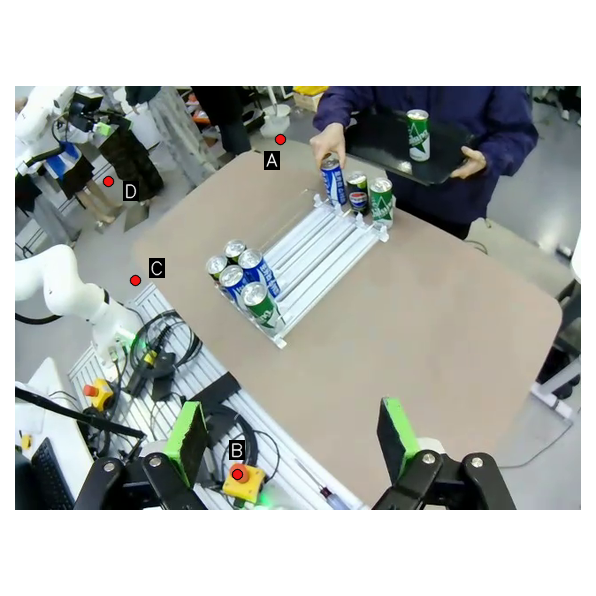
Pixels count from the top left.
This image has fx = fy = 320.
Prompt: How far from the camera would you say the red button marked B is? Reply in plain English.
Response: 0.62 m or so.

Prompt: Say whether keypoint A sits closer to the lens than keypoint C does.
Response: Nope

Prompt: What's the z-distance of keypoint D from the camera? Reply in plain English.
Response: 3.52 m or so.

